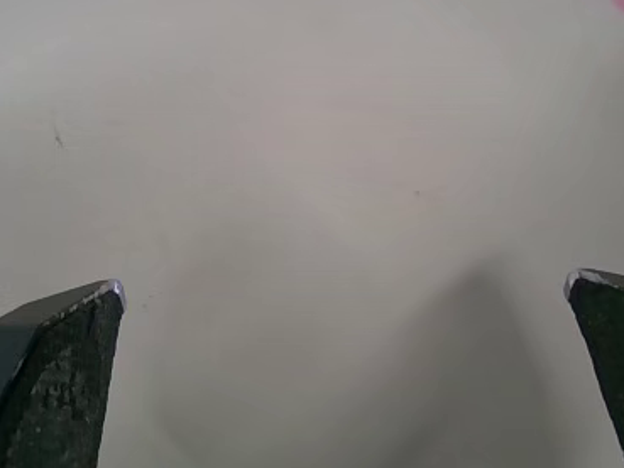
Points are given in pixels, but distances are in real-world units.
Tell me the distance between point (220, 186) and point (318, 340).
1.5 in
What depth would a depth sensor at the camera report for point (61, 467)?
2.9 in
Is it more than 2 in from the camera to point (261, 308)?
yep
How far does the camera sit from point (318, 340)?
4.6 in
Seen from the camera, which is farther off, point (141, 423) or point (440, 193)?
point (440, 193)
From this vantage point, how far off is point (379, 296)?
4.8 in
